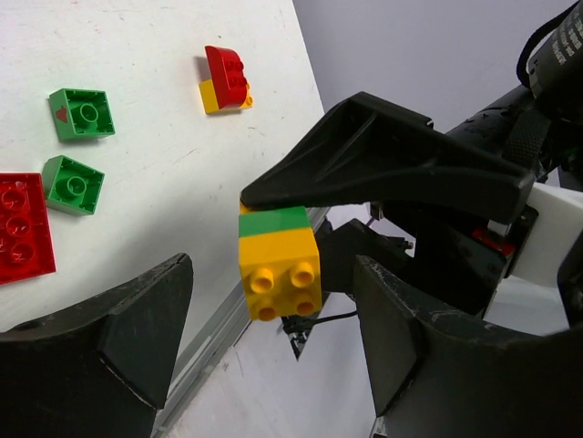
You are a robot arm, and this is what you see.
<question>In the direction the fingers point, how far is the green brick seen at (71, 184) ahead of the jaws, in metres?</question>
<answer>Around 0.096 metres</answer>
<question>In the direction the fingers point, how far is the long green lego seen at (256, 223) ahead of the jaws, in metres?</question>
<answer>Around 0.020 metres</answer>
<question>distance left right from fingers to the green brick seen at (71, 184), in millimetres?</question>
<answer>146 millimetres left</answer>
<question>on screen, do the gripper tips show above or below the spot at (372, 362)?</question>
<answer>Above</answer>
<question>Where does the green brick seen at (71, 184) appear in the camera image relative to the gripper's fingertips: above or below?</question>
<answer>Above</answer>
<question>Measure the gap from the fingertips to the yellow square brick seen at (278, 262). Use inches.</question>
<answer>Around 0.4 inches</answer>
